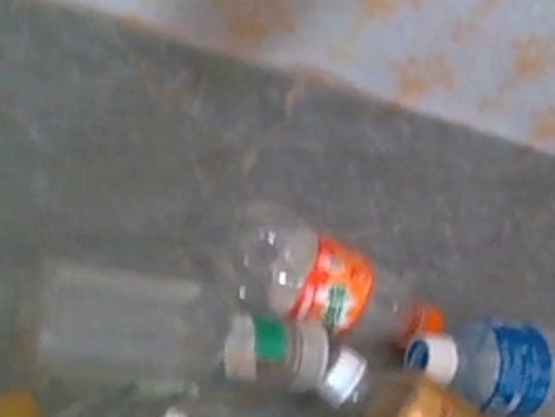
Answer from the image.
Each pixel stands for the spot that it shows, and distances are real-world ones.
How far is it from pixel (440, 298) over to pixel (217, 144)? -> 19.1 cm
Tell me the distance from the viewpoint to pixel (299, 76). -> 63.0 cm
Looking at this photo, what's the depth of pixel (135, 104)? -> 55.2 cm
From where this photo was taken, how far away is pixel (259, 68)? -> 61.6 cm
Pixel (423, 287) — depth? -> 58.7 cm
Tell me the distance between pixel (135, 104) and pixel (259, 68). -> 10.6 cm
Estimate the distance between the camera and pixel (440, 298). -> 58.9 cm
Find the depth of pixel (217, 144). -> 56.5 cm
